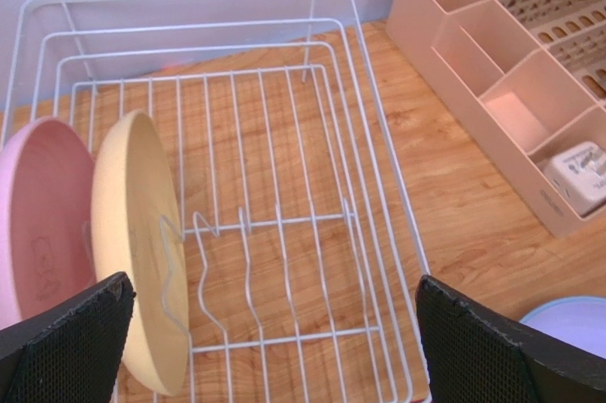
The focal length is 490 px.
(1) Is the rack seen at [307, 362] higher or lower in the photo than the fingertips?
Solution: The rack seen at [307, 362] is lower in the photo.
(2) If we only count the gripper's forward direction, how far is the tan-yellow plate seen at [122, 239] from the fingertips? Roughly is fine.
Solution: Estimated 75 millimetres.
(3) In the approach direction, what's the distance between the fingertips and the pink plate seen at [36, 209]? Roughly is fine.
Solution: The pink plate seen at [36, 209] is 139 millimetres ahead.
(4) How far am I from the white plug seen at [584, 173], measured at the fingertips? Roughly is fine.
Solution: Approximately 425 millimetres.
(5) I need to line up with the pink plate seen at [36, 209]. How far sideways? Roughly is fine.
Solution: For the pink plate seen at [36, 209]: 163 millimetres left.
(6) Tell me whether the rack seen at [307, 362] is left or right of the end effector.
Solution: Hmm, right.
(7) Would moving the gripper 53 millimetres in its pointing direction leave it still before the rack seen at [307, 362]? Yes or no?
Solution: yes
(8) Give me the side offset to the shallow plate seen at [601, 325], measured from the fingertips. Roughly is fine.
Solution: Something like 296 millimetres right.
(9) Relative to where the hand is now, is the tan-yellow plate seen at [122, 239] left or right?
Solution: From what I can see, left.
